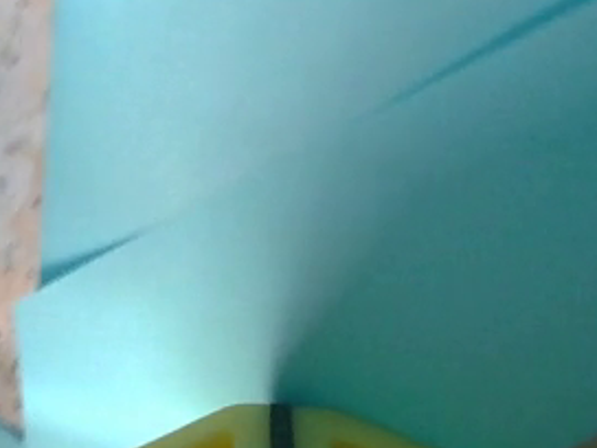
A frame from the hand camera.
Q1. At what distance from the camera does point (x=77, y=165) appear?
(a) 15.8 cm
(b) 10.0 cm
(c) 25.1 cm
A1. b

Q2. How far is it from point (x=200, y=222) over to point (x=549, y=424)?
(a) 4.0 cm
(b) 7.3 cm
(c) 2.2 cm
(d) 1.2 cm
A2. a

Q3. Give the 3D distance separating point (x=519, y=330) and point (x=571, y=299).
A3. 0.6 cm

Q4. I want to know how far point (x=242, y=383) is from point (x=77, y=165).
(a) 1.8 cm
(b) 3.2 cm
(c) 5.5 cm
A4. b

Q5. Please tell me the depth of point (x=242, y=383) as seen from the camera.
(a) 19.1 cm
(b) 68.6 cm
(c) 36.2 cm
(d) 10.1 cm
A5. d

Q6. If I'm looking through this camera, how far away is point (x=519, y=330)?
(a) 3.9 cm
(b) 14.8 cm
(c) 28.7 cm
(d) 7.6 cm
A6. d

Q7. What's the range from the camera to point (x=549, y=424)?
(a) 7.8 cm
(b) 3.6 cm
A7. a

